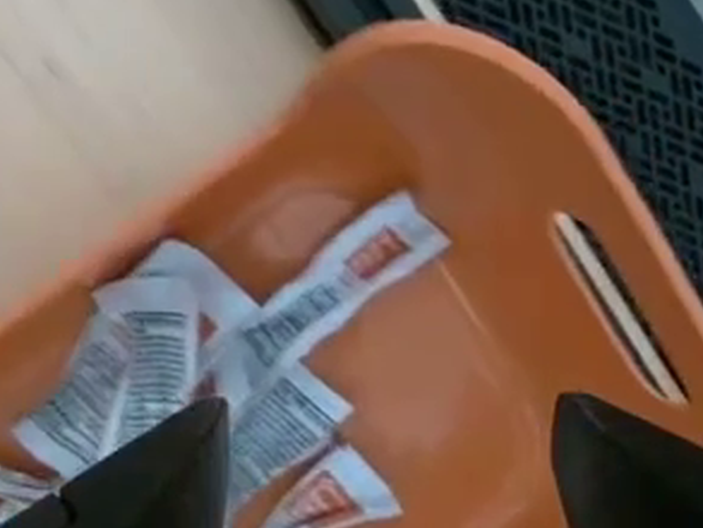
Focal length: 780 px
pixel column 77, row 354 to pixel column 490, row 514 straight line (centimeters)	11.4
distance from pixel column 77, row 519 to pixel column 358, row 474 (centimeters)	13.6
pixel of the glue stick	No glue stick in this image.
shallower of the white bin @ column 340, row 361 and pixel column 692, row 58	Not in frame.
